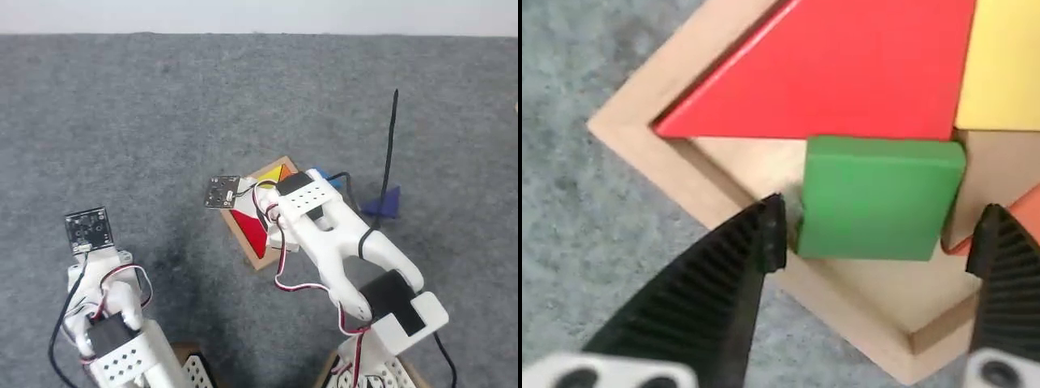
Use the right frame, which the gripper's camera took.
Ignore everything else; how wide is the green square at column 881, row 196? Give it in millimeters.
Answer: ~38 millimeters.
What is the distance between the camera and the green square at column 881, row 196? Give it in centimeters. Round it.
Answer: ~12 centimeters.
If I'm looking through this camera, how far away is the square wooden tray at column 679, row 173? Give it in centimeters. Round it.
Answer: ~12 centimeters.
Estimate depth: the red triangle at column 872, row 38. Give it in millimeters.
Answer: ~107 millimeters.
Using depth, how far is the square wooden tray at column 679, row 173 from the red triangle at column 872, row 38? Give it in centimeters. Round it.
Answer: ~6 centimeters.
